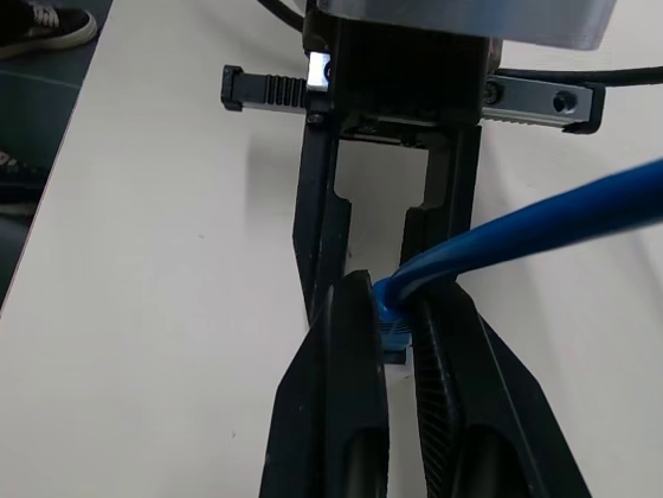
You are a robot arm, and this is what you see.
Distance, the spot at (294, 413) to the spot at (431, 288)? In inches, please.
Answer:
I get 1.2 in.
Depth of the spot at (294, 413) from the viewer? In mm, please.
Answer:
64 mm from the camera.
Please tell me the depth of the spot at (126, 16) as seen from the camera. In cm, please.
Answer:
That's 20.2 cm.
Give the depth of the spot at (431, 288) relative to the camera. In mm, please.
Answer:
77 mm.
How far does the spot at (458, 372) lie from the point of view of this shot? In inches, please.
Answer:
Depth: 2.5 in.
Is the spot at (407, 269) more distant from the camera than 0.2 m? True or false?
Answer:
False
